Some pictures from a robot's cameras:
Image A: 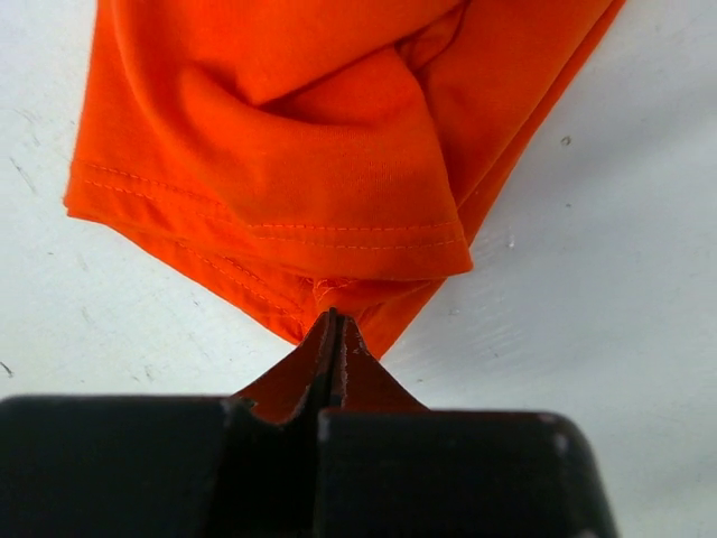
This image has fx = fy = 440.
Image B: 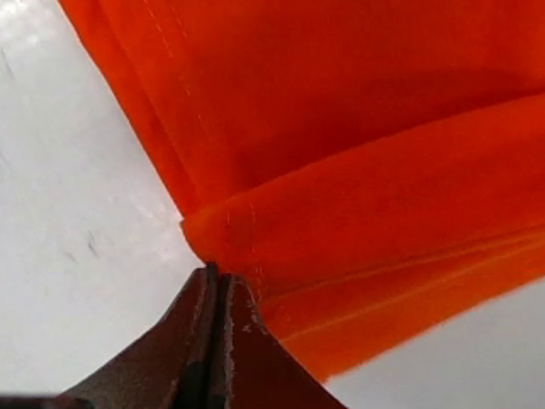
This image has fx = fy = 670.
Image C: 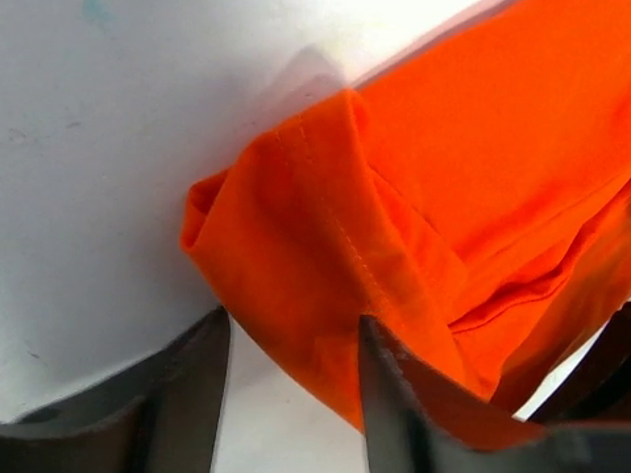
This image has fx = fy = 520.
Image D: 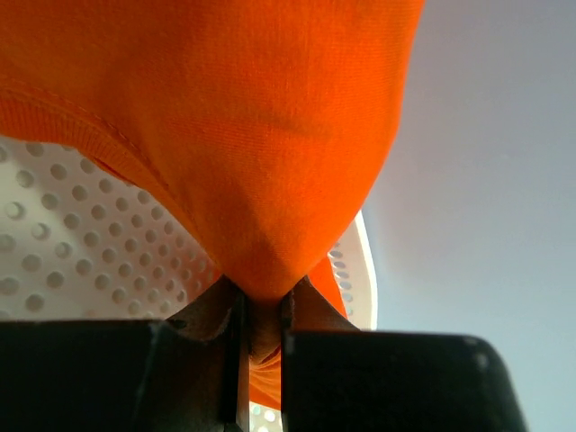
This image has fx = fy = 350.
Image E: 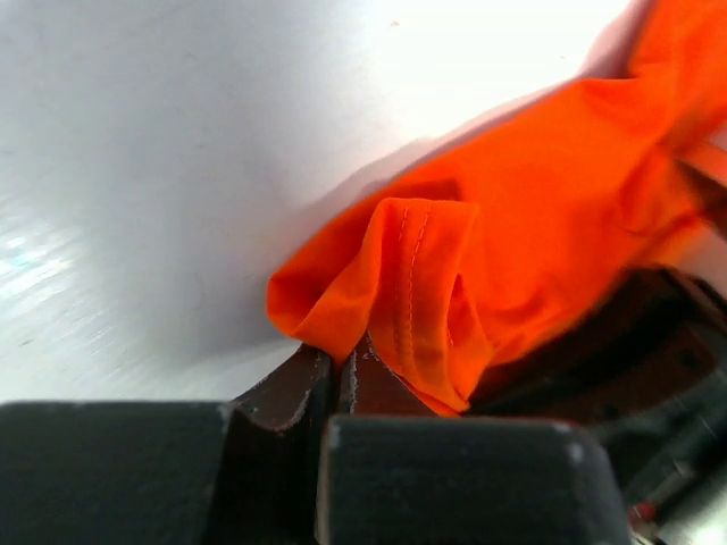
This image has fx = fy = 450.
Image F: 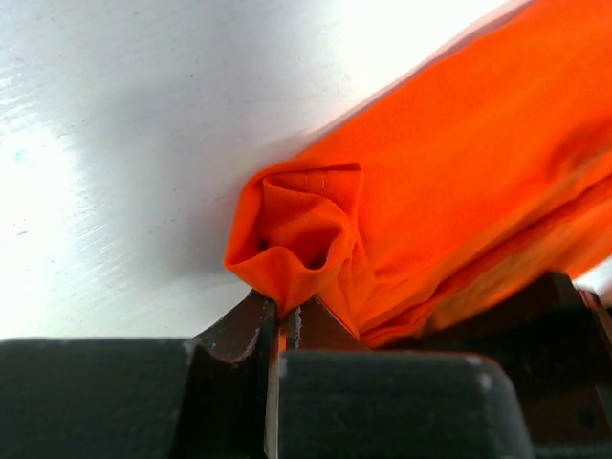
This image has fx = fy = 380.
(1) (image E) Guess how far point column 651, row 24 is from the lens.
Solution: about 14.6 centimetres
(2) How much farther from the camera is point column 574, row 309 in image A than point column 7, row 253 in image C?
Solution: 6.5 centimetres
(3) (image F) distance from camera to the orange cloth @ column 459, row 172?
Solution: about 16.1 centimetres
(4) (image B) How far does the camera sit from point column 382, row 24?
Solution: about 18.3 centimetres
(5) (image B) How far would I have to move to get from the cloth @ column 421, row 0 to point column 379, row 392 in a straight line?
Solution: about 13.4 centimetres
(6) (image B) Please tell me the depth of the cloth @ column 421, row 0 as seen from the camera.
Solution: about 18.2 centimetres
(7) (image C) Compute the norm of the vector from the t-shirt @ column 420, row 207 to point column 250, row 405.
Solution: about 9.0 centimetres
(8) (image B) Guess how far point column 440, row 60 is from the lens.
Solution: about 18.7 centimetres
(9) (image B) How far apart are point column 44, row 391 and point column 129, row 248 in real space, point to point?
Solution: about 6.4 centimetres
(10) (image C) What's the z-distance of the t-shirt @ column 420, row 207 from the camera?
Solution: about 17.0 centimetres
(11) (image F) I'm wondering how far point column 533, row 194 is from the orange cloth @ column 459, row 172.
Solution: about 5.4 centimetres
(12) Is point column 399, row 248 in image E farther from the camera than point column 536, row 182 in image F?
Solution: nope
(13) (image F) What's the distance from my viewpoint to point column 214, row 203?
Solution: about 12.3 centimetres
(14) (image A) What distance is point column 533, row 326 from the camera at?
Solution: about 17.6 centimetres
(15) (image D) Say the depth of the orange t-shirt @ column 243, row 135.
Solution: about 9.5 centimetres
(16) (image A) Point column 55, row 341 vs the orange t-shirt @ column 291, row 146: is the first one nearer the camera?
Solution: nope
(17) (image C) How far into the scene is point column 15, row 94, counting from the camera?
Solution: about 9.4 centimetres
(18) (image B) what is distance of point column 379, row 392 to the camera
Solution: about 23.7 centimetres
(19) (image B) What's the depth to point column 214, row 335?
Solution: about 10.4 centimetres
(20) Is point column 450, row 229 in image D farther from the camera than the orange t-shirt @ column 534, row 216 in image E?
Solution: yep
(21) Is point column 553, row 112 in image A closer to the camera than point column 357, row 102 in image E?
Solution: nope
